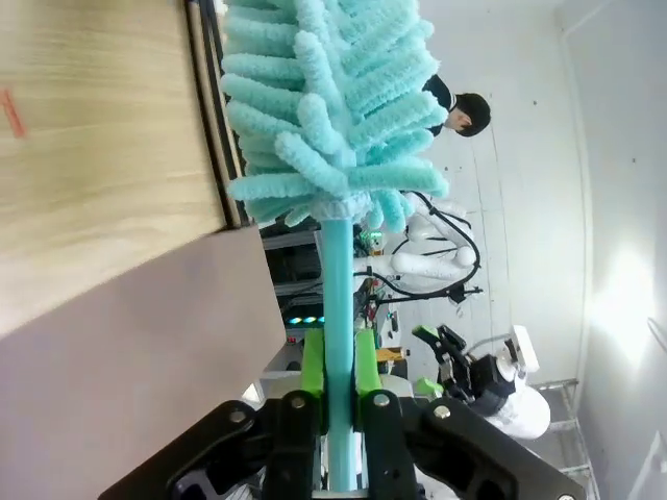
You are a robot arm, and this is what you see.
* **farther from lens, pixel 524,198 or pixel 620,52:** pixel 524,198
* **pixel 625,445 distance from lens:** 6.4 feet
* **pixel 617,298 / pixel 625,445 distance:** 3.8 feet
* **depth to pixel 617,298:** 7.6 feet
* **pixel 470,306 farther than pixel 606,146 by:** 4.1 feet
